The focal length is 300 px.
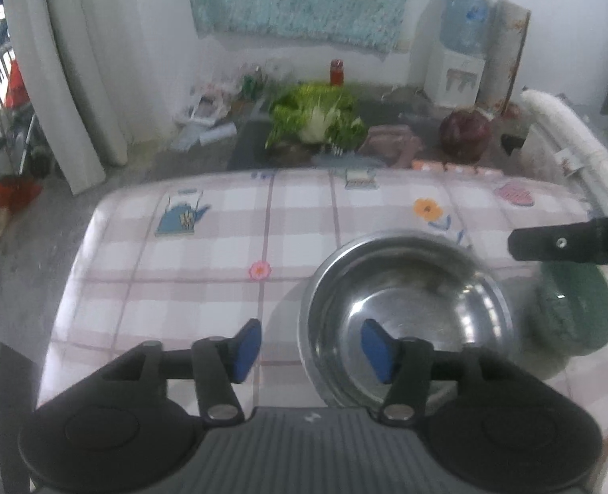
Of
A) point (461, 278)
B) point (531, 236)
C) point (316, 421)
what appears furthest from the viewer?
point (461, 278)

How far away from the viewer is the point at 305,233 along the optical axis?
1.012 ft

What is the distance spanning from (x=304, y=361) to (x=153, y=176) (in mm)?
1278

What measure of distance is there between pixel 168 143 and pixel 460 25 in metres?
1.70

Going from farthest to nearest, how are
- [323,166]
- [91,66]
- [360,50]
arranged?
1. [360,50]
2. [91,66]
3. [323,166]

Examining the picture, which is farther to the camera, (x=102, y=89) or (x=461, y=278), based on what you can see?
(x=102, y=89)

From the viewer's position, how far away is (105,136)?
112.4cm

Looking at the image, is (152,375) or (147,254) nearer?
(152,375)

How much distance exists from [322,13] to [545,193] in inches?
64.14

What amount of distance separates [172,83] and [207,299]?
1.54 m

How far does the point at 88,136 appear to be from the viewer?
1.07 m

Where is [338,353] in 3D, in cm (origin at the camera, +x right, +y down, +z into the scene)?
(2.6, 8.2, 21.7)

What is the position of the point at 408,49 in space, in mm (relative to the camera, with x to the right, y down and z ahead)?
(637, -1234, 1469)

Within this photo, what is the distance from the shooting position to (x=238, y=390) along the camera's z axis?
21.3 centimetres

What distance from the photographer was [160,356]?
0.08 metres

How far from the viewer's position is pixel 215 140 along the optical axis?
4.367 ft

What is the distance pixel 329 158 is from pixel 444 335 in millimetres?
341

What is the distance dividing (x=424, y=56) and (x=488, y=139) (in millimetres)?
1502

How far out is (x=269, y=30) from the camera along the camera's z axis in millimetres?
1410

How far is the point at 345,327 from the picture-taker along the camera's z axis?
0.762ft

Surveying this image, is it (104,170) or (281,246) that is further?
(104,170)

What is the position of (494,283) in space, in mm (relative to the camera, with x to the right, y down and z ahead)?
(156, 29, 208)

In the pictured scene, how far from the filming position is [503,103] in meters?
1.45
